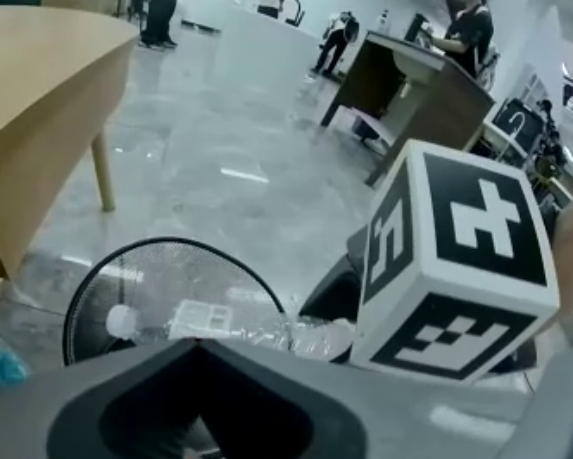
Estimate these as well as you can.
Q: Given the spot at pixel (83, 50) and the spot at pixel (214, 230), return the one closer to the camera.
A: The spot at pixel (83, 50).
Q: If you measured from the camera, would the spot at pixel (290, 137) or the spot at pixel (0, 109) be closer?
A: The spot at pixel (0, 109).
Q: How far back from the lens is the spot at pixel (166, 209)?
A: About 0.666 m.
